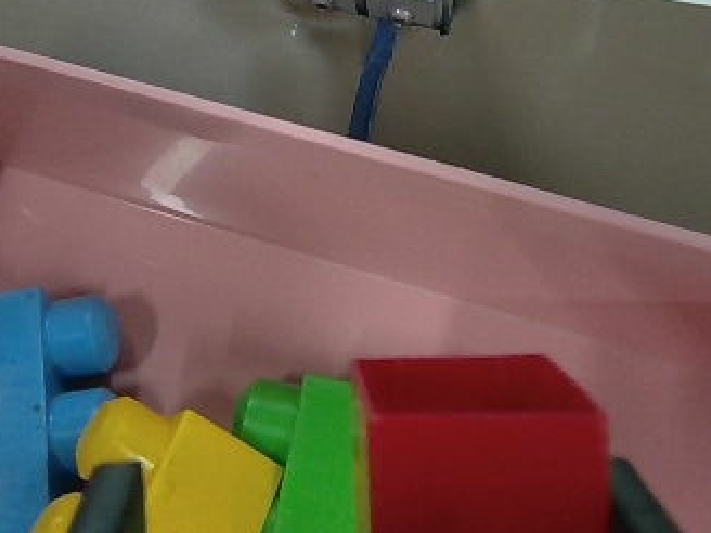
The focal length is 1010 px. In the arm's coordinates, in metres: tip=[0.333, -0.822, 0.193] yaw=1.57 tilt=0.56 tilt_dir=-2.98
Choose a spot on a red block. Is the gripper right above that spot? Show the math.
Red block: pixel (480, 479)
Where the gripper would land: (358, 505)
Gap right in the picture ~ 0.019 m
Gap up in the picture ~ 0.001 m
Picture right, in the arm's axes = (cos(yaw), sin(yaw)) = (cos(1.57), sin(1.57)) = (0.001, 1.000)
Picture up, in the arm's axes = (-sin(yaw), cos(yaw)) = (-1.000, 0.001)
Move = gap right * picture right + gap up * picture up = 0.019 * (0.001, 1.000) + 0.001 * (-1.000, 0.001) = (-0.001, 0.019) m
New position = tip + move = (0.333, -0.822) + (-0.001, 0.019) = (0.332, -0.803) m
Distance to move = sqrt((-0.001)**2 + 0.019**2) = 0.019 m
Lined up (within 0.02 m)? 0.019 < 0.02, so yes
